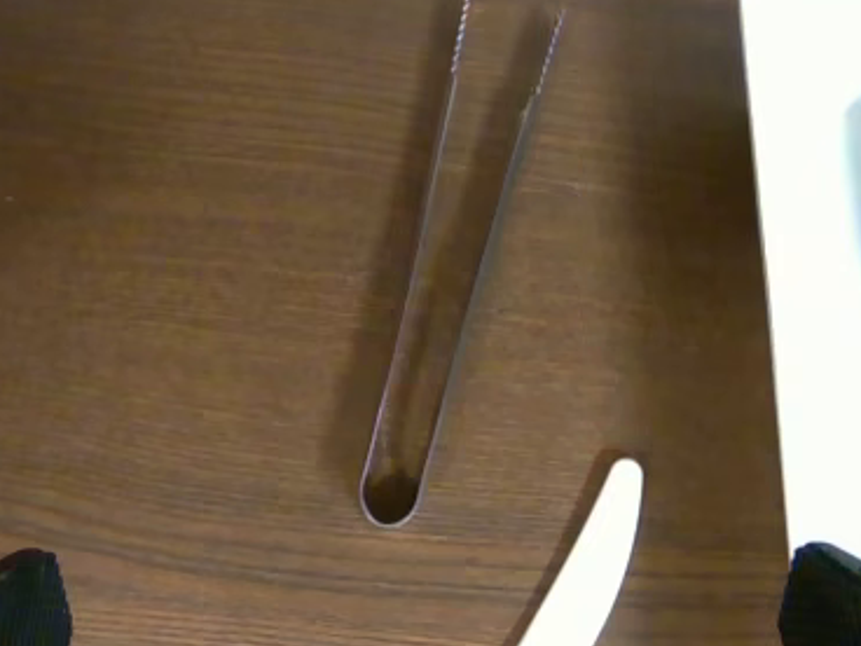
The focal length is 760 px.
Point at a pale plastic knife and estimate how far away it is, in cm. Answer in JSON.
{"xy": [565, 626], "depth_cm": 27.2}
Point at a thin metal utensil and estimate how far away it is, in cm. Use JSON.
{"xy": [389, 485], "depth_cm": 28.4}
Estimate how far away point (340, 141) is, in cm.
32.0
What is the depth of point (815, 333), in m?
0.254
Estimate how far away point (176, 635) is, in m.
0.268
